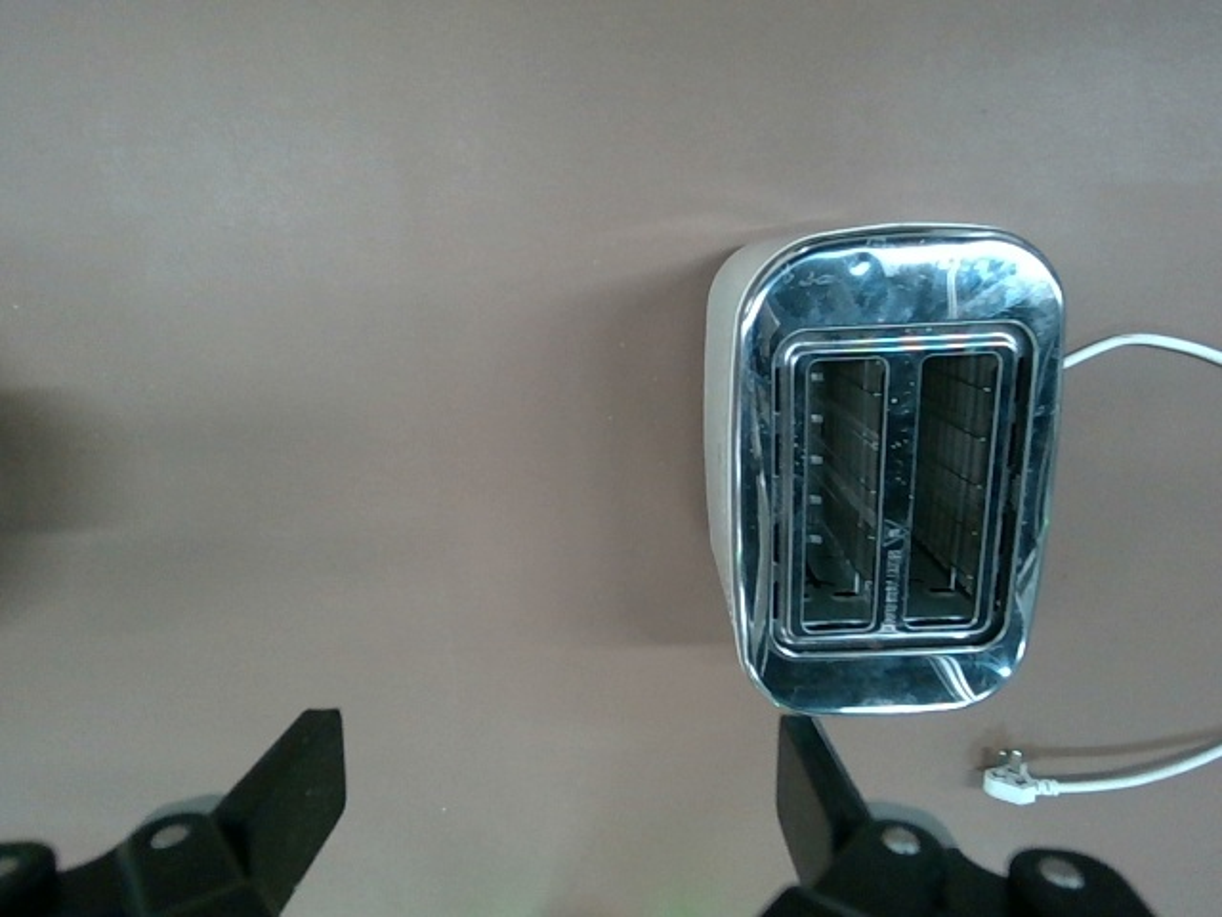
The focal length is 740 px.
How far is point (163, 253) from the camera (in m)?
0.506
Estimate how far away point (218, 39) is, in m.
0.469
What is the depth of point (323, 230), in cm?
50.0
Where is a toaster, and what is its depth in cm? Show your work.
Pixel: (888, 497)
Opposite edges: (884, 226), (884, 713)
Span in the image = 713 − 226 = 487 px
Physical span ≈ 24.6 cm
Distance = focal length × physical span ÷ span in the image = 740 × 24.6 ÷ 487 = 37.4 cm
